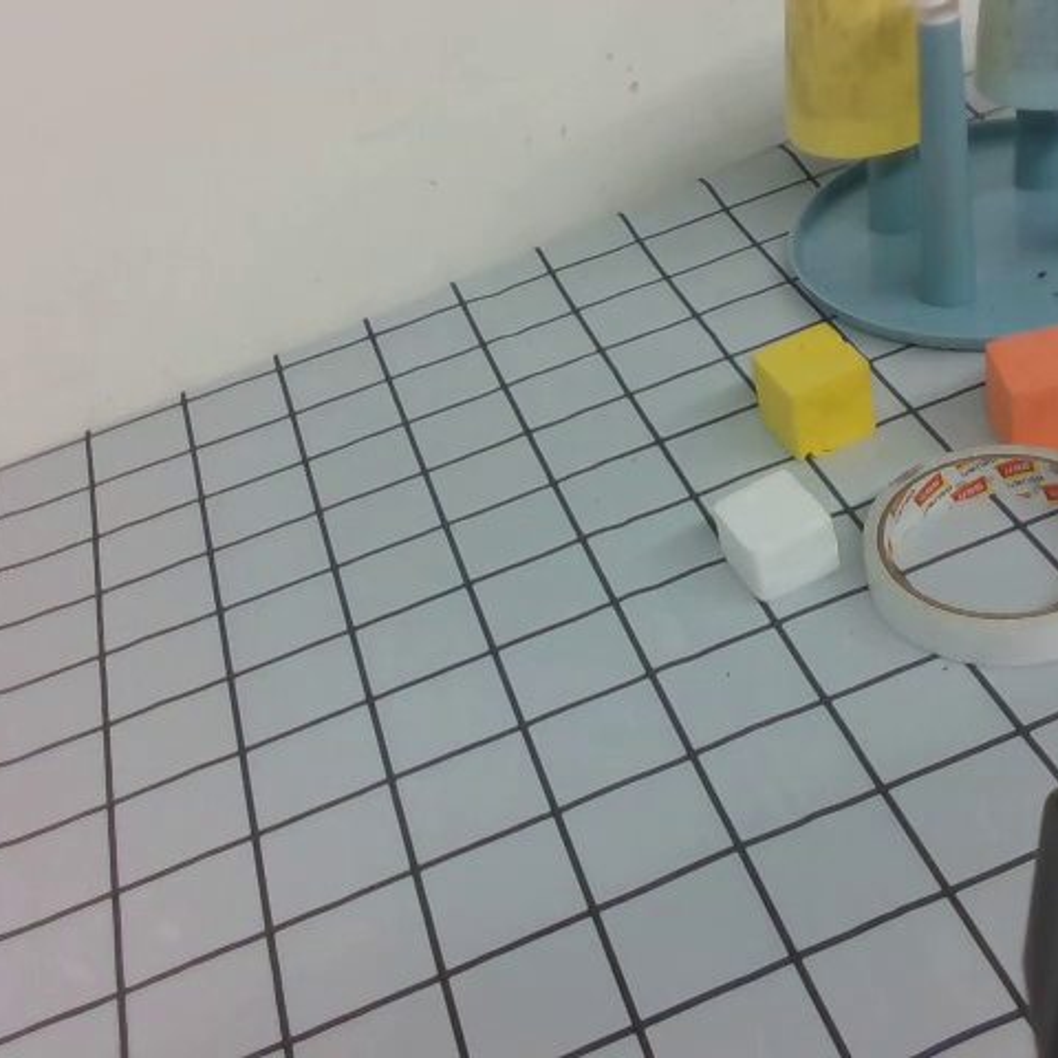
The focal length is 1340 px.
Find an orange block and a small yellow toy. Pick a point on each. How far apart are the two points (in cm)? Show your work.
Orange block: pixel (1048, 375), depth ≈ 49.3 cm
Small yellow toy: pixel (812, 375), depth ≈ 52.4 cm
Difference in the image plane ≈ 8.2 cm
Depth difference = 52.4 - 49.3 = 3.1 cm
Straight-line distance = √(difference in the image plane² + depth difference²) = √(8.2² + 3.1²) = 8.8 cm
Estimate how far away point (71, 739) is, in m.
0.51
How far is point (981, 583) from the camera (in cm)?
47.2
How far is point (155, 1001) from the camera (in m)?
0.41
